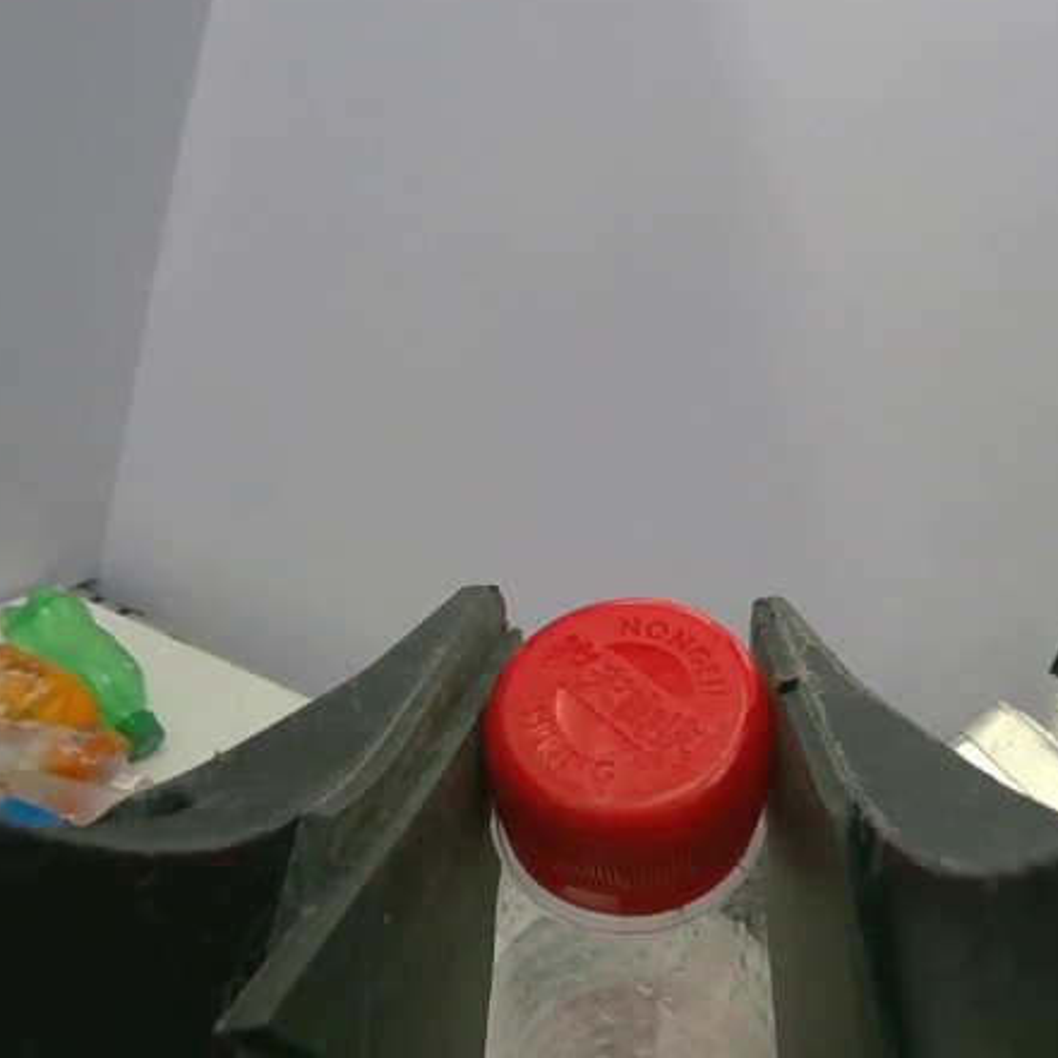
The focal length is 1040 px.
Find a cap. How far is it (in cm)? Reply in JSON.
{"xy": [624, 723], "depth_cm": 10.9}
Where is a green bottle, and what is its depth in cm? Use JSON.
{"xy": [53, 627], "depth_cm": 76.1}
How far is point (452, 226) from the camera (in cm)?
84.7
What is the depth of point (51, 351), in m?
0.815
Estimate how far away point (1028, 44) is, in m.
0.770
